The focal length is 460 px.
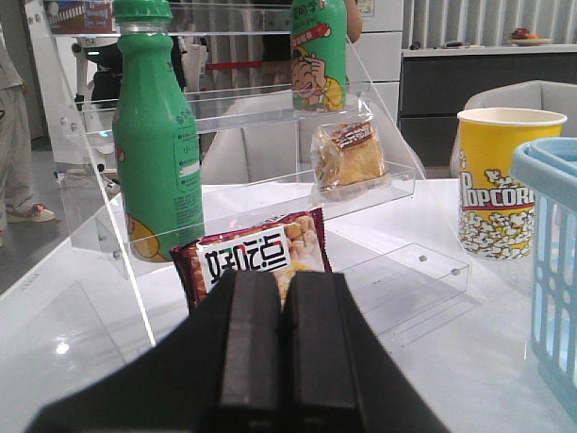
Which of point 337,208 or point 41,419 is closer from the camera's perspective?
point 41,419

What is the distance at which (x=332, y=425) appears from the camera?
0.071 m

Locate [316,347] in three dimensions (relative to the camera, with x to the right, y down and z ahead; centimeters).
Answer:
(0.5, 2.3, 8.4)

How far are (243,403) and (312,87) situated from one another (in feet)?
1.615

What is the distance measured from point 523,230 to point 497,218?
0.120ft

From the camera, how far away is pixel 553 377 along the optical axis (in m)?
0.374

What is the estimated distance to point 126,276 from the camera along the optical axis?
353 millimetres

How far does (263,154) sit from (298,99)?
51.2 cm

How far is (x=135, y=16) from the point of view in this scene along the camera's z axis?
1.065 feet

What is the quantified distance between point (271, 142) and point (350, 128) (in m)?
0.565

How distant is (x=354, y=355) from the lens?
0.083 metres

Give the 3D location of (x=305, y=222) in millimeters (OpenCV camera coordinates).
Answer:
(15, 5, 409)

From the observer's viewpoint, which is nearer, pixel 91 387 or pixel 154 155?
pixel 91 387

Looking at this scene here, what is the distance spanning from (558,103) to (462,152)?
647 millimetres

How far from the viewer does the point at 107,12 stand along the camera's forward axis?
1.455 feet

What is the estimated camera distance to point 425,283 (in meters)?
0.548

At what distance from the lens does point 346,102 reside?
0.555 meters

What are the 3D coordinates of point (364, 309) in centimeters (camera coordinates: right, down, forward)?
(8.1, 9.9, 49.8)

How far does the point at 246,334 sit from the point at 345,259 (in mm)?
529

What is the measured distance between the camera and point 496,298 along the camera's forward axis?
513mm

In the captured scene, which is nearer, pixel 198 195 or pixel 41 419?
pixel 41 419

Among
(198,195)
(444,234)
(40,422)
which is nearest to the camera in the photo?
(40,422)

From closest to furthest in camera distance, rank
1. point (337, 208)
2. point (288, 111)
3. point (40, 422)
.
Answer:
point (40, 422) → point (337, 208) → point (288, 111)
